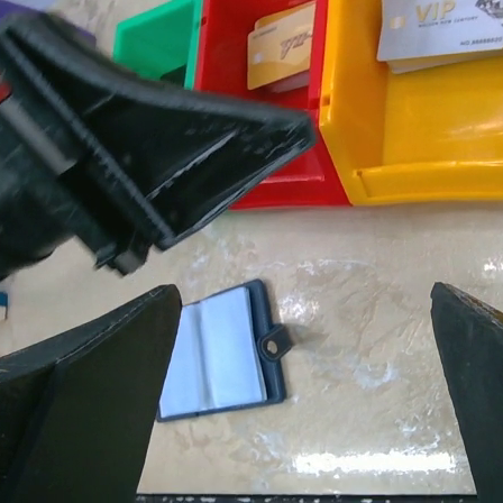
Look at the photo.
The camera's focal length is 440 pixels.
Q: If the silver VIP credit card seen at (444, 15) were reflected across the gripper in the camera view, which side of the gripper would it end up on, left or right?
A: left
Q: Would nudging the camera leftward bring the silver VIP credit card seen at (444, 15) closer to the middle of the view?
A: no
